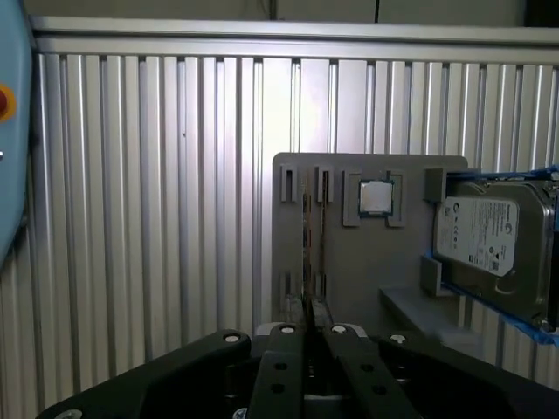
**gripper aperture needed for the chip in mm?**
33

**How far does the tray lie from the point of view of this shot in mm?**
364

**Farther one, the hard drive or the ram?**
ram

